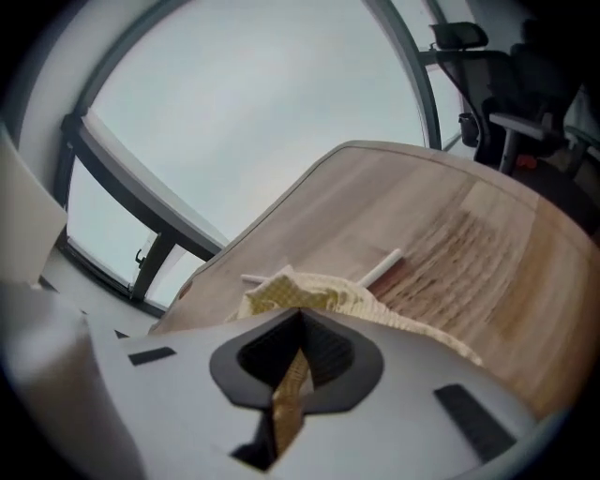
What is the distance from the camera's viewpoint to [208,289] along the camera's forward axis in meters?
0.30

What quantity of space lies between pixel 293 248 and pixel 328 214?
0.07 meters

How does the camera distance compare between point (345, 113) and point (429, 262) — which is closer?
point (429, 262)

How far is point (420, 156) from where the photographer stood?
0.16 metres

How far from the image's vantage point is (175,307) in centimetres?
37.8

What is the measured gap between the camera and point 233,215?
0.70 metres

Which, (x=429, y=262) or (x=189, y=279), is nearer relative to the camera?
(x=429, y=262)

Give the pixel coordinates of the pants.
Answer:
(308,292)

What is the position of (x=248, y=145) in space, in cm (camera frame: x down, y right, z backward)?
(-40.2, -22.1, -53.8)

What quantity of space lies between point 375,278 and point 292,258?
0.365 ft

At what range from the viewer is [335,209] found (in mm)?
203

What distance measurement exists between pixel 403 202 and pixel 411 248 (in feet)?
0.21

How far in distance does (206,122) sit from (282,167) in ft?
1.30

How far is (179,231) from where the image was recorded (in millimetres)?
544

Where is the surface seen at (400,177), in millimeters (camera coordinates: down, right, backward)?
(-82, 139, -161)

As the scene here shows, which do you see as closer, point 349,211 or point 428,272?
point 428,272

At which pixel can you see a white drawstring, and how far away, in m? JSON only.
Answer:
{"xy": [384, 266], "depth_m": 0.115}

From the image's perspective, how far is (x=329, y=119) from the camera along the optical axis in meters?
0.56

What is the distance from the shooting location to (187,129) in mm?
413
